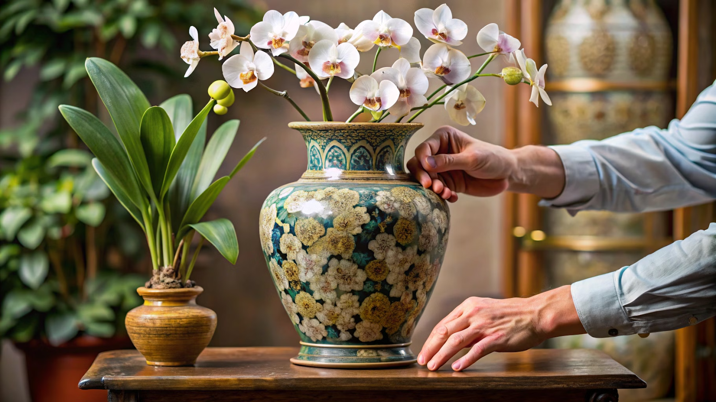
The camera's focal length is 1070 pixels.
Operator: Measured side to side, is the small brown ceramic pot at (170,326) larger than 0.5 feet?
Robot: no
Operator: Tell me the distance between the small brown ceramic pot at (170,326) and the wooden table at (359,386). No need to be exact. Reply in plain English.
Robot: The small brown ceramic pot at (170,326) and the wooden table at (359,386) are 1 foot apart.
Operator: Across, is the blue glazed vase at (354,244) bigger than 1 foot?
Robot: no
